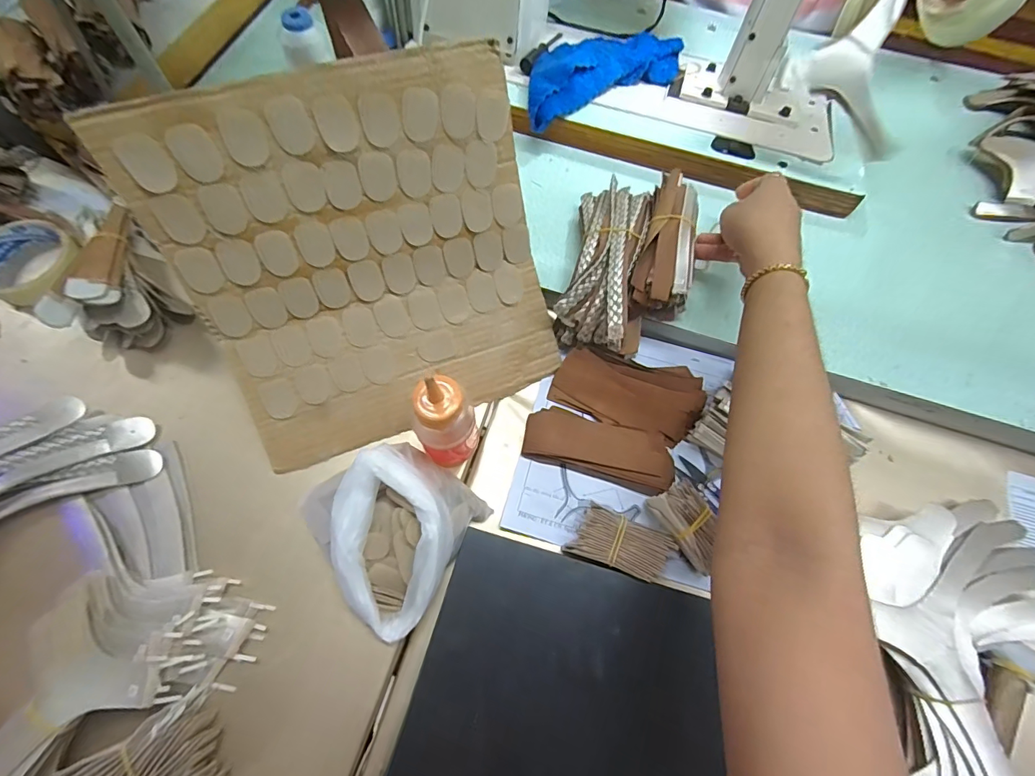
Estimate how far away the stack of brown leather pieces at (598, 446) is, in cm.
40.6
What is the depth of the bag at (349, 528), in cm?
36.0
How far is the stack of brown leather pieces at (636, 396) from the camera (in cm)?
42.6
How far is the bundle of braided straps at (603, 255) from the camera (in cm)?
43.3
